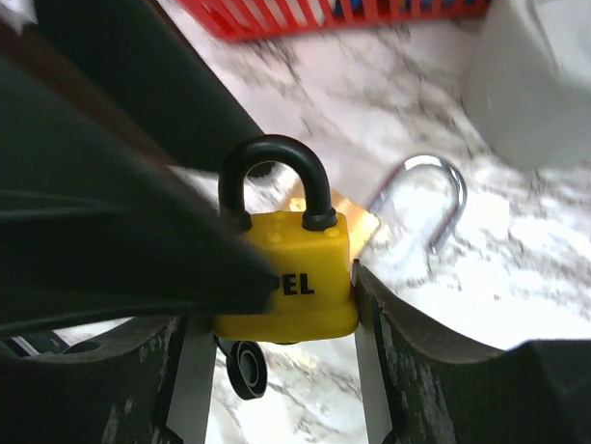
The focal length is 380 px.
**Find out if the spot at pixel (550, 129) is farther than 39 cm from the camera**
No

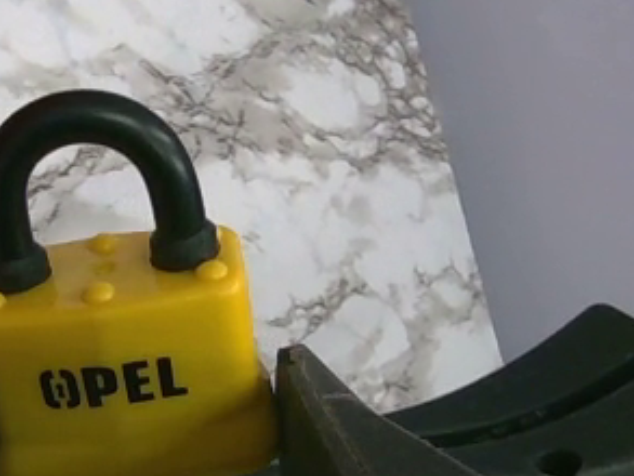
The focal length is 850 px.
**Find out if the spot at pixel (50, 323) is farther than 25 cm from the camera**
No

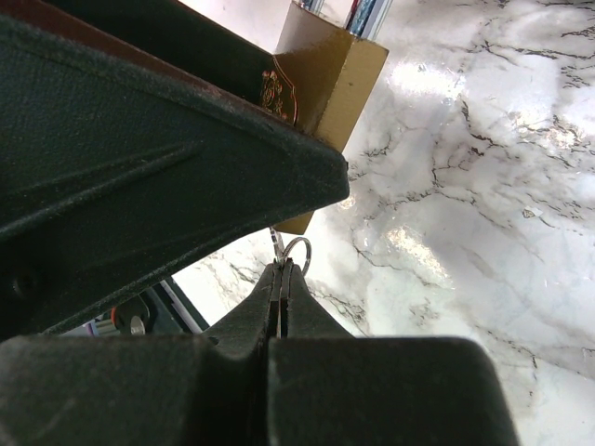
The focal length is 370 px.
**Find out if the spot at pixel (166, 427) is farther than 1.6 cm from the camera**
Yes

